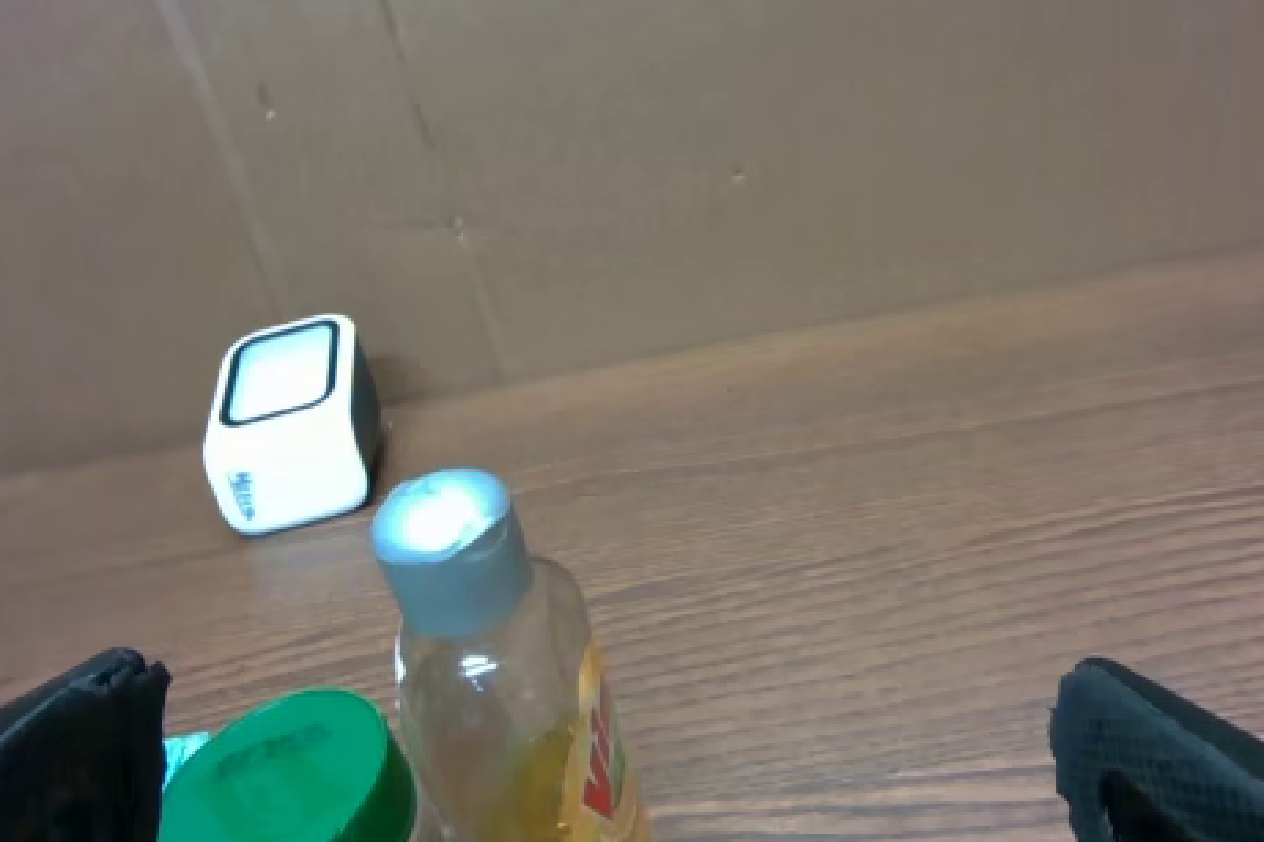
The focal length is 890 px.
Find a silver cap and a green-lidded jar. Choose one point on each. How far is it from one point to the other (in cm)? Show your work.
Silver cap: at (448, 533), depth ~ 18.4 cm
Green-lidded jar: at (289, 799), depth ~ 23.3 cm
Gap in the image plane ~ 9.5 cm
Depth gap = 23.3 - 18.4 = 4.9 cm
Total distance = sqrt(gap in the image plane**2 + depth gap**2) = sqrt(9.5**2 + 4.9**2) = 10.7 cm
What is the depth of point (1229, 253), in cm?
58.3
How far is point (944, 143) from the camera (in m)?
0.567
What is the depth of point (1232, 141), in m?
0.554
